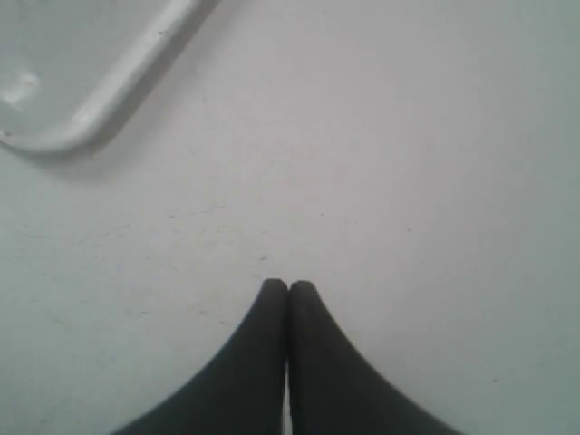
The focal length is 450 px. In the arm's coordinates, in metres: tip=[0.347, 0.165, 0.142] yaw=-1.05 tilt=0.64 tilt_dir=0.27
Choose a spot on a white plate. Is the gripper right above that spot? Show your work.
White plate: at (75, 54)
Going straight down, the gripper lands at: (236, 315)
Gap right in the image: about -0.101 m
Gap up in the image: about 0.148 m
Image right, in the arm's axes = (cos(yaw), sin(yaw)) = (cos(-1.05), sin(-1.05)) = (0.498, -0.867)
Image up, in the arm's axes = (-sin(yaw), cos(yaw)) = (0.867, 0.498)
Move = gap right * image right + gap up * image up = -0.101 * (0.498, -0.867) + 0.148 * (0.867, 0.498) = (0.078, 0.161) m
Goal = tip + move = (0.347, 0.165) + (0.078, 0.161) = (0.425, 0.326) m
Distance to move = sqrt(0.078^2 + 0.161^2) = 0.179 m
Lined up (within 0.02 m)? 0.179 >= 0.02, so no
